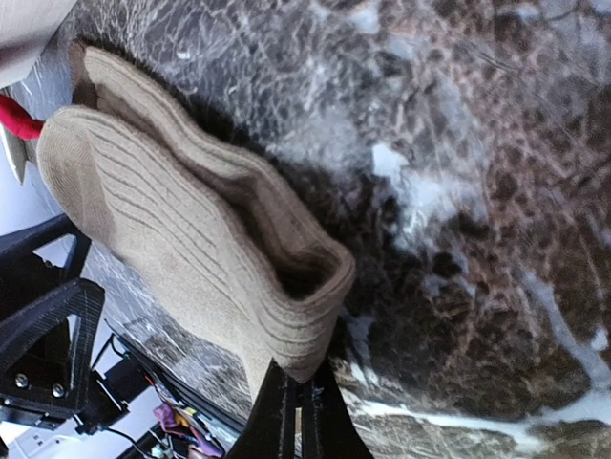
For the spot at (489,425) and the spot at (87,171), which is farther from the camera? Reply in plain English. -> The spot at (87,171), by depth.
Estimate how far from the lens the spot at (181,279) is. (in centimetres) A rough figure will do. Reply in plain English. -> It's about 11 centimeters away.
Is the spot at (80,285) further back in the scene than the spot at (314,208)? -> Yes.
What's the depth to the spot at (136,251) in centimetres? A rough figure will do. Reply in plain English. -> 12 centimeters or so.
